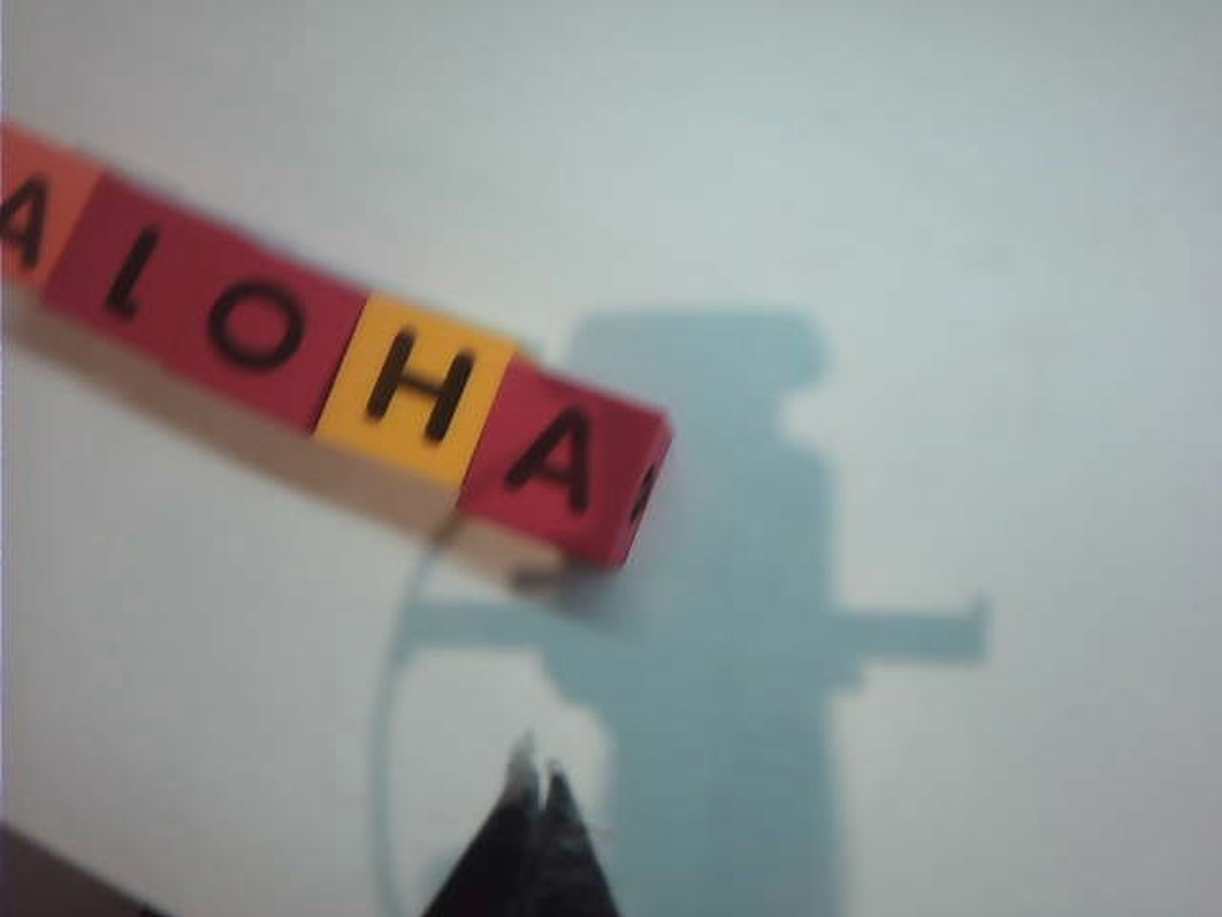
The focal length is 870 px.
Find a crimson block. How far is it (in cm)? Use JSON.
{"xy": [231, 314], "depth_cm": 27.1}
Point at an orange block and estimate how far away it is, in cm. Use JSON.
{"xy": [48, 180], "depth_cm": 28.4}
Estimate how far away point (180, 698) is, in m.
0.314
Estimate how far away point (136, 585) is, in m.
0.320
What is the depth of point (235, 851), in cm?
30.6
